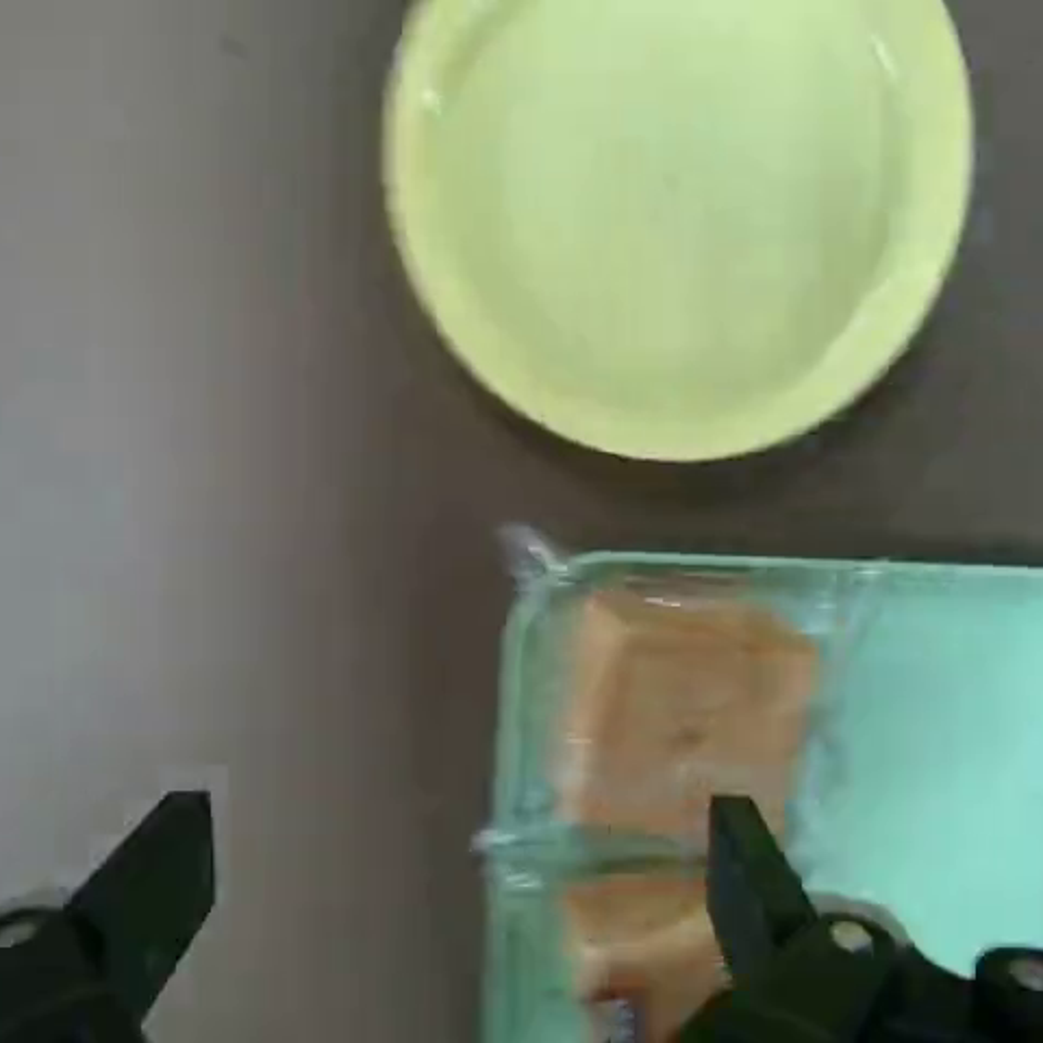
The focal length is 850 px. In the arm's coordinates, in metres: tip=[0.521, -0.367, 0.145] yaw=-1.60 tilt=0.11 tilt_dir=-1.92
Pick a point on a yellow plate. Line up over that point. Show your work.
Yellow plate: pixel (676, 216)
Going straight down, the gripper lands at: (448, 610)
Gap right in the image ≈ 0.078 m
Gap up in the image ≈ 0.133 m
Image right, in the arm's axes = (cos(yaw), sin(yaw)) = (cos(-1.60), sin(-1.60)) = (-0.029, -1.000)
Image up, in the arm's axes = (-sin(yaw), cos(yaw)) = (1.000, -0.029)
Move = gap right × image right + gap up × image up = 0.078 × (-0.029, -1.000) + 0.133 × (1.000, -0.029) = (0.131, -0.082) m
Target = tip + move = (0.521, -0.367) + (0.131, -0.082) = (0.652, -0.449) m
Length of the move = √(0.131² + (-0.082)²) = 0.155 m
Lined up before the move (within 0.02 m)? 0.155 ≥ 0.02, so no
